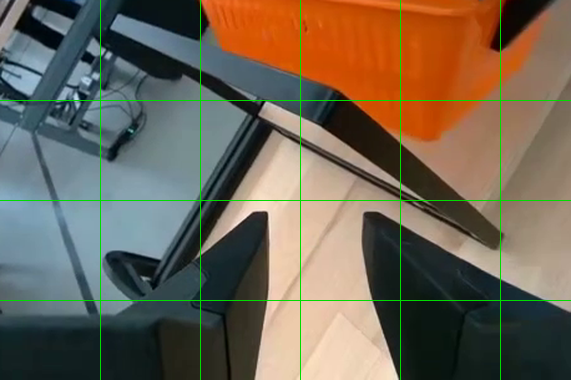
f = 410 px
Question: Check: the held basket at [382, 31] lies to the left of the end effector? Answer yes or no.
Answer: no

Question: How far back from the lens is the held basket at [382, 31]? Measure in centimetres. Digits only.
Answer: 14.5

